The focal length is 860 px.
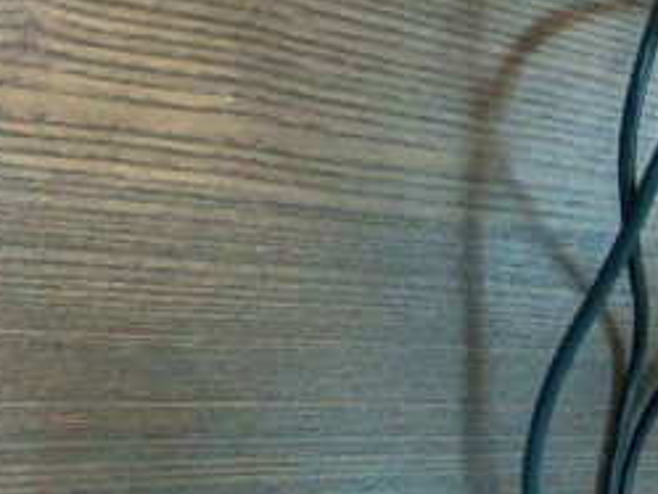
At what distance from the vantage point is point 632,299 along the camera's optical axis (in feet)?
0.73

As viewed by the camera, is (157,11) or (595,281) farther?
(595,281)

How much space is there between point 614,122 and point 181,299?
110 millimetres

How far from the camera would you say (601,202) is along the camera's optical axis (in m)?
0.21

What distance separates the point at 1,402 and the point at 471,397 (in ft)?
0.35

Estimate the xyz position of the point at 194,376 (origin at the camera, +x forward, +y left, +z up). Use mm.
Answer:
(183, 28, -27)

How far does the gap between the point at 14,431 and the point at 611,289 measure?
0.14m

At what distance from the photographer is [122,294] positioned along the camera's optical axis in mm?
172

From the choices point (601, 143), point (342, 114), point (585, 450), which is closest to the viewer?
point (342, 114)

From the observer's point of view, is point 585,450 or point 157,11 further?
point 585,450

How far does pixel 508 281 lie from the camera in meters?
0.21

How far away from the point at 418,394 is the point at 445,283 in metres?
0.03

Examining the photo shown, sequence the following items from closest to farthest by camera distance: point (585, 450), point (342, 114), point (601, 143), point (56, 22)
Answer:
point (56, 22) < point (342, 114) < point (601, 143) < point (585, 450)

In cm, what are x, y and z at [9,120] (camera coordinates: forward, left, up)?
(15.4, 5.7, 2.3)

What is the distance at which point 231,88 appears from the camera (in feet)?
0.55

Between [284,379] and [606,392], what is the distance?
0.09 metres

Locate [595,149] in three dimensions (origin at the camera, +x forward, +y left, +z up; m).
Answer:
(0.204, -0.064, 0.024)

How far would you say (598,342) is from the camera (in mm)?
222

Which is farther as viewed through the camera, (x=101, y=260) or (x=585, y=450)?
(x=585, y=450)

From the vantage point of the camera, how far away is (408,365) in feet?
0.66

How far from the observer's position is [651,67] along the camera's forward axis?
20.1 centimetres

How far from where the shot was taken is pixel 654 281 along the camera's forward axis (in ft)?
0.73
